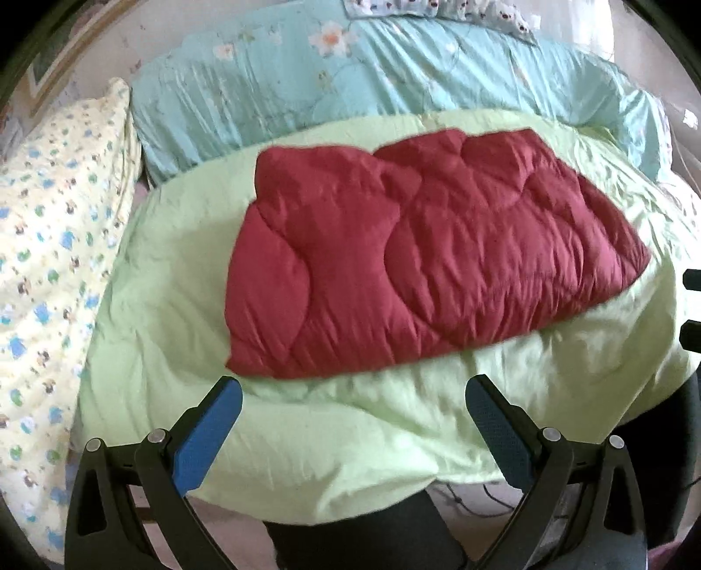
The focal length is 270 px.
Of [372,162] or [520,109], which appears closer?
[372,162]

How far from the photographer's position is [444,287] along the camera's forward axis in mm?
224

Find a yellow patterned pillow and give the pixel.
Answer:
(48, 263)

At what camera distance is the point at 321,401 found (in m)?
0.27

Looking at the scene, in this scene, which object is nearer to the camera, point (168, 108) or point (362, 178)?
point (362, 178)

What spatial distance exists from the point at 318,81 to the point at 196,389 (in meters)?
0.69

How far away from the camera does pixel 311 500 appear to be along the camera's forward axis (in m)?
0.18

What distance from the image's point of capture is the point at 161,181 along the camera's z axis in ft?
2.14

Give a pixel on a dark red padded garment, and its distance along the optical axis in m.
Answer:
(421, 254), 0.240 m

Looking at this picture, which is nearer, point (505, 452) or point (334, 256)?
point (505, 452)

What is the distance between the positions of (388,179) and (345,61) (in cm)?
44.5

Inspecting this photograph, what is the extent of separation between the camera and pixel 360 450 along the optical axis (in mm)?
217

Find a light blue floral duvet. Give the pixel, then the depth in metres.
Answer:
[394,79], 0.541 metres

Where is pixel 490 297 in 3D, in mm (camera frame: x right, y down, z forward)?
(122, 0, 220)

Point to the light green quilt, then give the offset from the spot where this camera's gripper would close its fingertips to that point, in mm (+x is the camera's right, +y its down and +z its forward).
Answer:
[333, 443], offset (-16, 97, 92)

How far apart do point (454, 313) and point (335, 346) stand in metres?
0.10

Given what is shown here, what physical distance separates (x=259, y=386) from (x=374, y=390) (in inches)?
4.95

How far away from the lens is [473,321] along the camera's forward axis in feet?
0.74

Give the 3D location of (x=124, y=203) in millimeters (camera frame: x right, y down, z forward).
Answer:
(-547, -225, 463)

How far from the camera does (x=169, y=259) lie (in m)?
0.45

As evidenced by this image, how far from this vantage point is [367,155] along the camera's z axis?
342 mm
